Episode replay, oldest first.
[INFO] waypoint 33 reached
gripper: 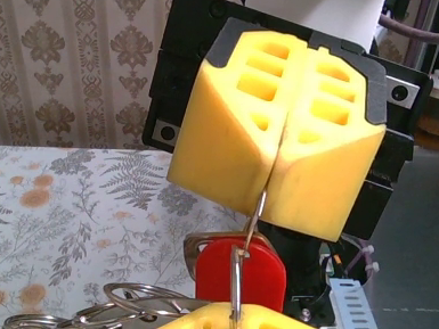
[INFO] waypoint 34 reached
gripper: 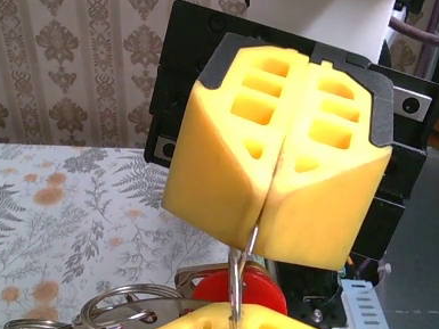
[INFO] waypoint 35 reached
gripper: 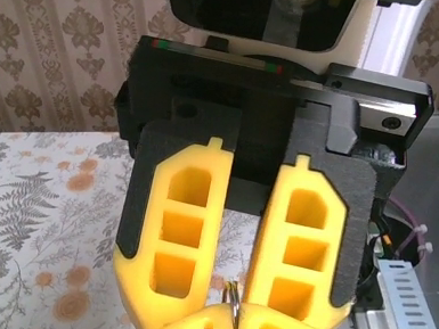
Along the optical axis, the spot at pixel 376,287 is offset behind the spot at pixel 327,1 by 38.7 cm.
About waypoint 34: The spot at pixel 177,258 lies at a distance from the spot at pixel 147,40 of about 36.1 cm.
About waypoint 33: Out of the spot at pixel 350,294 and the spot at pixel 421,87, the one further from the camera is the spot at pixel 350,294.
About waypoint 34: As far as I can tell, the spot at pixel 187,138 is 10.5 cm from the camera.
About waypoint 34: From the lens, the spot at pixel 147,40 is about 72.2 cm away.
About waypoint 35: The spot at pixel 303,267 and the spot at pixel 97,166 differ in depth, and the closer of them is the spot at pixel 303,267.
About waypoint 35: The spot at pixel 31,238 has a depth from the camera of 57.4 cm.
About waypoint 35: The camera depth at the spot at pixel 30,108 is 82.3 cm.
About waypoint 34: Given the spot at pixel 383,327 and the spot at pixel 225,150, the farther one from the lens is the spot at pixel 383,327.
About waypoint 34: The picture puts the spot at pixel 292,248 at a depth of 9.5 cm.
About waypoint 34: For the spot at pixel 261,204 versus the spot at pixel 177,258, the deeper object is the spot at pixel 177,258.
